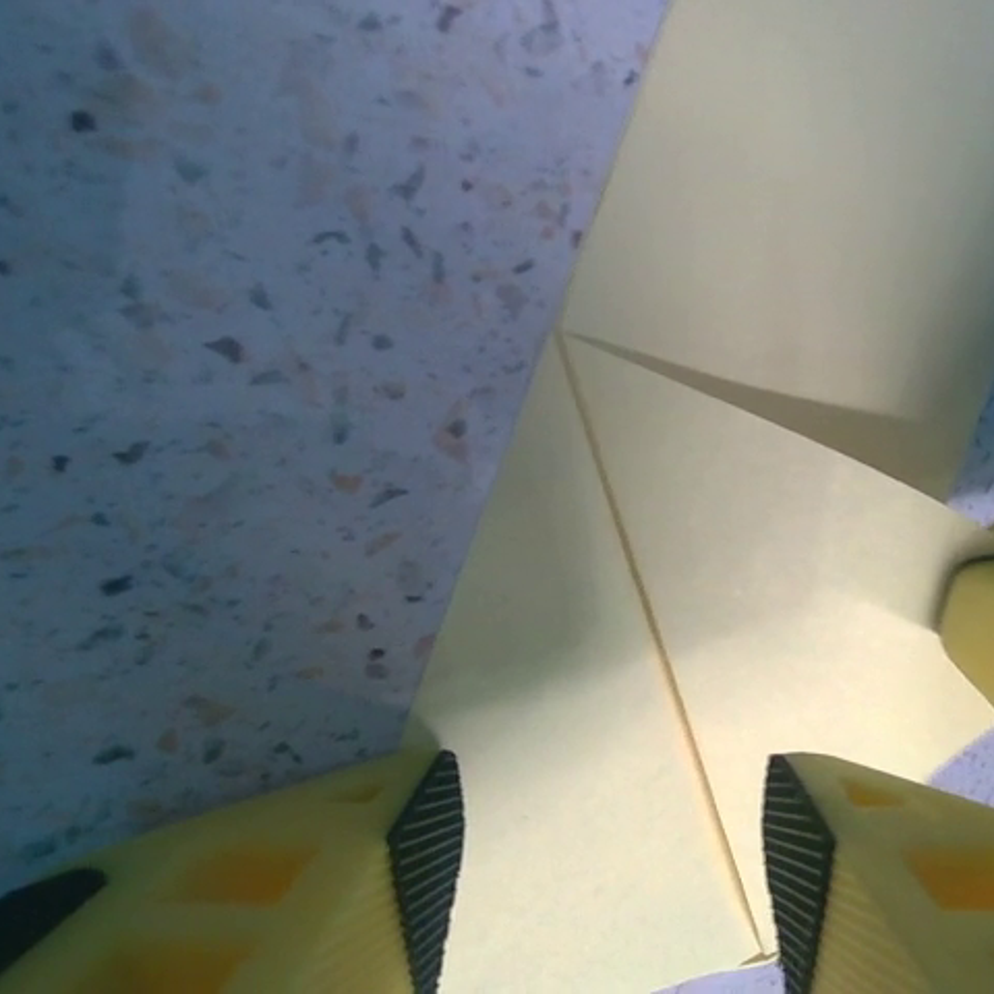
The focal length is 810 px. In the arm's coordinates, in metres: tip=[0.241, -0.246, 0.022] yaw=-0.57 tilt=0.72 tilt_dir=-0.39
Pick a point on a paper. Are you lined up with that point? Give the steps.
Paper: at (808, 249)
Where the gripper would land if it went straight down: (545, 738)
Offset right in the image ~ 0.044 m
Offset up in the image ~ 0.058 m
Image right, in the arm's axes = (cos(yaw), sin(yaw)) = (cos(-0.57), sin(-0.57)) = (0.842, -0.540)
Image up, in the arm's axes = (-sin(yaw), cos(yaw)) = (0.540, 0.842)
Move = offset right * image right + offset up * image up = 0.044 * (0.842, -0.540) + 0.058 * (0.540, 0.842) = (0.068, 0.025) m
Goal = tip + move = (0.241, -0.246) + (0.068, 0.025) = (0.309, -0.221) m
Length of the move = sqrt(0.068**2 + 0.025**2) = 0.072 m
Lined up (within 0.02 m)? 0.072 >= 0.02, so no
